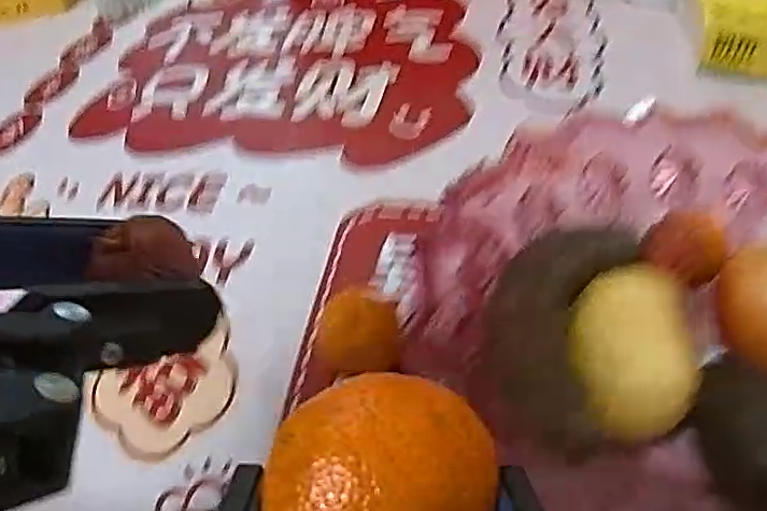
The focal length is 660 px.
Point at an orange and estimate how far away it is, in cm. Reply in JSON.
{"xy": [379, 480], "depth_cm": 10.0}
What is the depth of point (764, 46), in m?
0.411
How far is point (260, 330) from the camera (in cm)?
33.6
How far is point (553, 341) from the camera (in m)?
0.239
